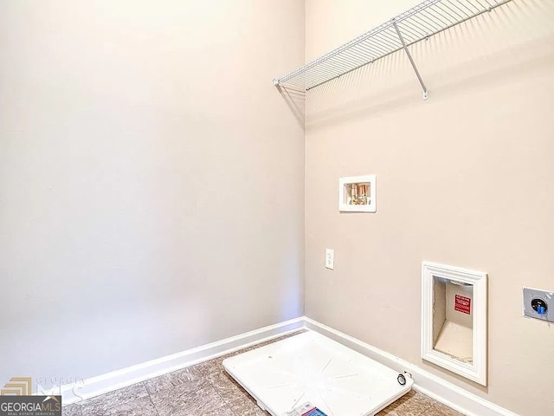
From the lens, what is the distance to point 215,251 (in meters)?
1.65

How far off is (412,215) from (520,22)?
31.9 inches

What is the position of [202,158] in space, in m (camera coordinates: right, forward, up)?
(-0.40, 1.59, 0.27)

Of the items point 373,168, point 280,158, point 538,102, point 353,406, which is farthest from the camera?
point 280,158

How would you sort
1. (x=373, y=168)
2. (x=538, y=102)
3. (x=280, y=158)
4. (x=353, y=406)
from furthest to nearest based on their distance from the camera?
1. (x=280, y=158)
2. (x=373, y=168)
3. (x=353, y=406)
4. (x=538, y=102)

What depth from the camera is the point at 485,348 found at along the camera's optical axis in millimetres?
1151

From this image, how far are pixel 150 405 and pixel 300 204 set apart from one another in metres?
1.33

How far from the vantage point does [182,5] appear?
1522 millimetres

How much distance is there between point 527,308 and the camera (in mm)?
1056

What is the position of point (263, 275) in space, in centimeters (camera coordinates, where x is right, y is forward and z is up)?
(-8, 183, -41)

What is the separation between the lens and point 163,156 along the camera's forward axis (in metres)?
1.47

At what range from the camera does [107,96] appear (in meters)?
1.34

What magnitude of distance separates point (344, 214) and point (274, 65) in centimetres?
102

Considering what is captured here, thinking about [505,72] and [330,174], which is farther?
[330,174]

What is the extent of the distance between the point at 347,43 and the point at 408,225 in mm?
882

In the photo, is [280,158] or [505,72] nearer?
[505,72]

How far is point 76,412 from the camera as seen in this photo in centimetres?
122

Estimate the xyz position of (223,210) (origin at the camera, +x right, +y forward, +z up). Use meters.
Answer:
(-0.30, 1.67, -0.01)

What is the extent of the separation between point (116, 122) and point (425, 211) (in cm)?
146

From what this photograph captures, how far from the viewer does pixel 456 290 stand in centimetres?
129

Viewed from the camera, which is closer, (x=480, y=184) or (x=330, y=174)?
(x=480, y=184)

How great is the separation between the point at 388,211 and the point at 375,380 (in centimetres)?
79

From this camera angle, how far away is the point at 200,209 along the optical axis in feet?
5.22
